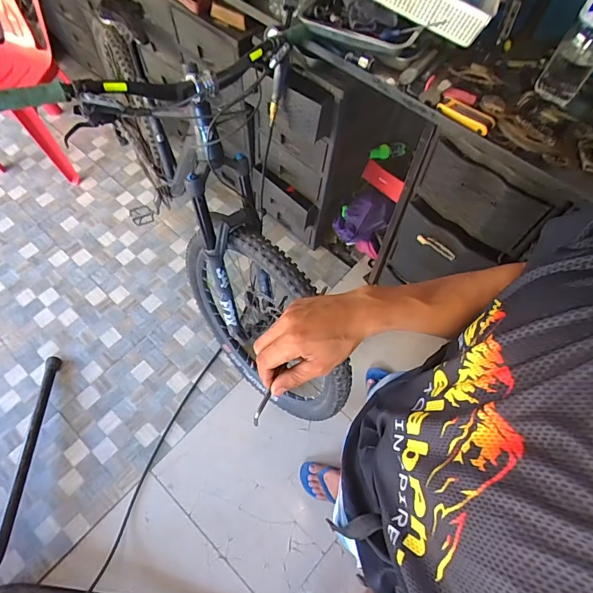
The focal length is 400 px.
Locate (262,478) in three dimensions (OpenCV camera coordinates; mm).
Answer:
(-113, 608, 1323)

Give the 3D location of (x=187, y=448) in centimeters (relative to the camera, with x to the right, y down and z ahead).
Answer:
(-36.9, 51.5, 134.0)

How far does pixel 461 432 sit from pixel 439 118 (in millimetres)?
806

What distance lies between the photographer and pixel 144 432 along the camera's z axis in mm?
1373

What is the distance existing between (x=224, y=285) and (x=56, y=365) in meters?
0.840

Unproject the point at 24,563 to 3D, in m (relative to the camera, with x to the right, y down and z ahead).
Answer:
(-0.816, 0.802, 1.191)

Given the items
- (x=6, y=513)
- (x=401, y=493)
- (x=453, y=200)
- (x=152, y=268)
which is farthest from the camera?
(x=152, y=268)

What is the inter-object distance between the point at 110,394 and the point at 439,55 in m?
1.445

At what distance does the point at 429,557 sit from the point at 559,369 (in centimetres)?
17.3

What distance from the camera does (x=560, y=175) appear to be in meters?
0.806

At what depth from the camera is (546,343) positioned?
0.812 feet

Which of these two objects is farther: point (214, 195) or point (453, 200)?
point (214, 195)

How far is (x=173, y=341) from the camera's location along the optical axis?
152.6cm

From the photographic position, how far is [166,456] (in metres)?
1.327

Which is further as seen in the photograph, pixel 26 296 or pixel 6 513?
pixel 26 296

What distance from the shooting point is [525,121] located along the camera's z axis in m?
0.863

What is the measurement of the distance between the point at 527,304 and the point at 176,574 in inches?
52.10

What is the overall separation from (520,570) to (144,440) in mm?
1365

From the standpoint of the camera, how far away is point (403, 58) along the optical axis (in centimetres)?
90.8

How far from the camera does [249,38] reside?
115.4 centimetres

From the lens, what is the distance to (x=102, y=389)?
1438mm

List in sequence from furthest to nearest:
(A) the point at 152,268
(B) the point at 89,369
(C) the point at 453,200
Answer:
(A) the point at 152,268 > (B) the point at 89,369 > (C) the point at 453,200

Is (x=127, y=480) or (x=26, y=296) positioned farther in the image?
(x=26, y=296)
